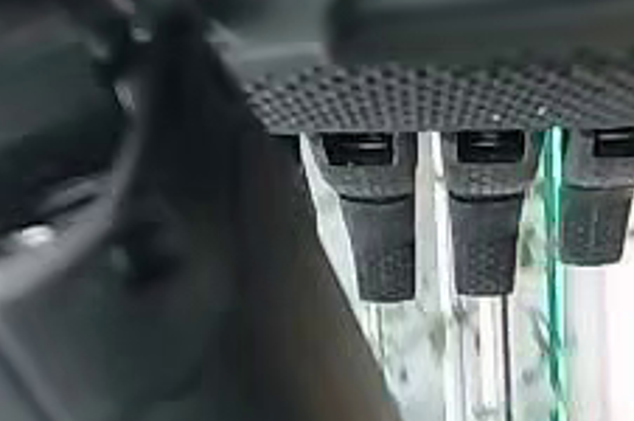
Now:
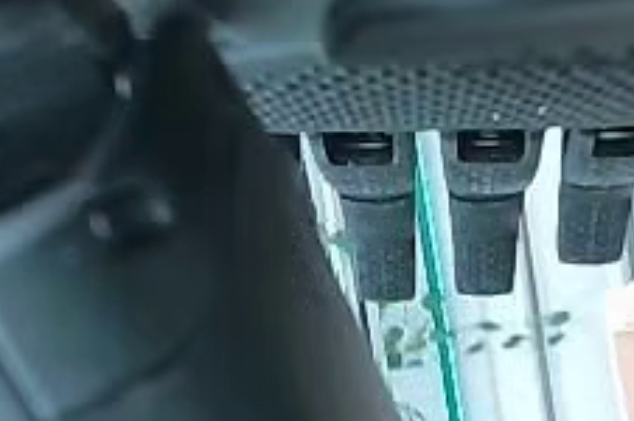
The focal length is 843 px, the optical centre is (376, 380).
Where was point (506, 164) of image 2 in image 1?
on the gripper
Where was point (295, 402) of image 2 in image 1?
on the gripper
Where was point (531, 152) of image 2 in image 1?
on the gripper
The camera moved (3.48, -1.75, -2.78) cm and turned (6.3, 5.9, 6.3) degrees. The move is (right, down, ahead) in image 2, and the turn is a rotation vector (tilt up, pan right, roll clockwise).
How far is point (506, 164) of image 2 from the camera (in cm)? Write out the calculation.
Match in image 1: it moves with the camera, so can't triangulate
Depth by eye ~ 14.5 cm
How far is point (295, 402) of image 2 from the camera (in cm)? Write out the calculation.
Match in image 1: it moves with the camera, so can't triangulate
Depth by eye ~ 6.2 cm
